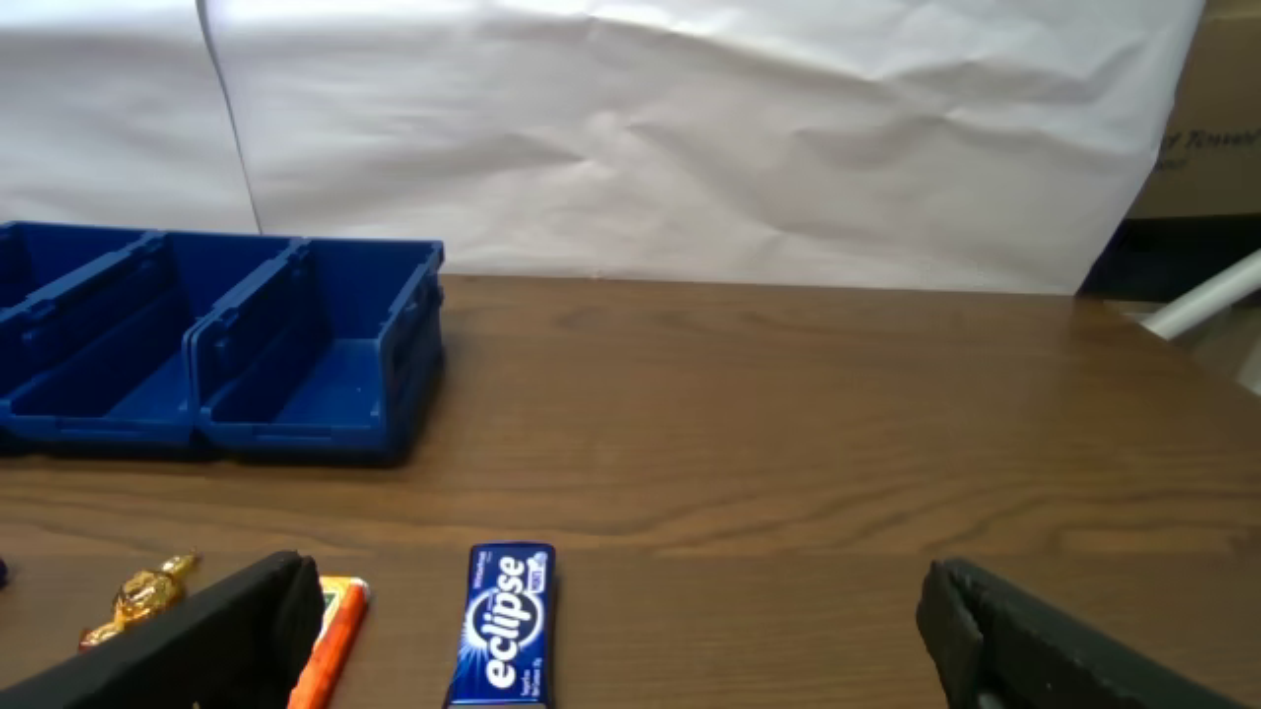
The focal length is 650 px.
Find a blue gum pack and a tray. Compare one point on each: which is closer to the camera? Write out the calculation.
Blue gum pack: at (503, 629), depth ~ 25.8 cm
Tray: at (298, 375), depth ~ 43.8 cm
Depths: 25.8 < 43.8
Closer: blue gum pack
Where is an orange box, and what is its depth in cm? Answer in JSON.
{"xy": [331, 631], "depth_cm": 9.0}
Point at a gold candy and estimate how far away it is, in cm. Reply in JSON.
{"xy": [138, 595], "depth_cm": 27.2}
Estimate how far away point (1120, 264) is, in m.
0.79
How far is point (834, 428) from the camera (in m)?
0.44
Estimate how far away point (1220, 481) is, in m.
0.41
